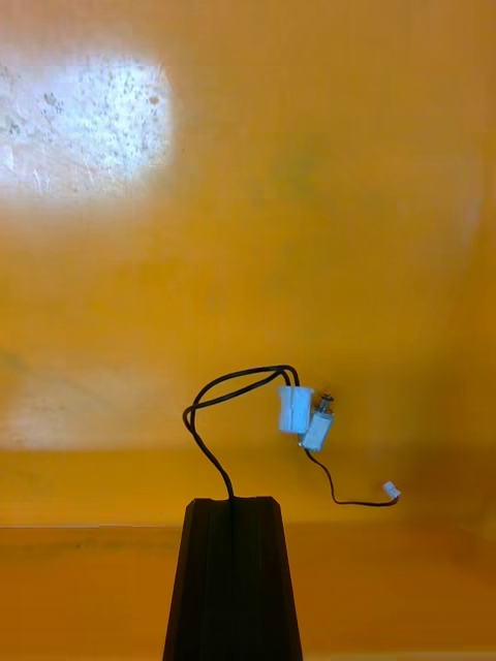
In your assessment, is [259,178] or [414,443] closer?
[259,178]

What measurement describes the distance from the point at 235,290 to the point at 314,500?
12.6 cm

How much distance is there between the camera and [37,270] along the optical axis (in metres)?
0.18

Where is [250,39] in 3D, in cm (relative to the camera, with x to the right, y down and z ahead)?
(0.5, -10.6, 15.2)

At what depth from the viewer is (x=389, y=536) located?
22.4cm

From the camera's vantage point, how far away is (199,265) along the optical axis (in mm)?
178

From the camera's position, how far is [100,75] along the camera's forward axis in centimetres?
15.3

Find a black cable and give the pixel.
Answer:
[238, 376]

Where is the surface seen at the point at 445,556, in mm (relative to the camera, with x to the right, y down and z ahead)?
(110, 124, 211)

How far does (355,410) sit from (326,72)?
0.497ft

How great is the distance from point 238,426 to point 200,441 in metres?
0.02

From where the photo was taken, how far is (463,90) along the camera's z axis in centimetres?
16.0

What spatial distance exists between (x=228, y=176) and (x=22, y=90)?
0.09m

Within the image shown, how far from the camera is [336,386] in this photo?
199 millimetres

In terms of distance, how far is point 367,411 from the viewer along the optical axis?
20.5 cm

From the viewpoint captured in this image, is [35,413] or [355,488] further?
[355,488]

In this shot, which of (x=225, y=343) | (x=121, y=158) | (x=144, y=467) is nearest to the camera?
(x=121, y=158)

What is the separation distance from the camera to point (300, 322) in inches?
7.40
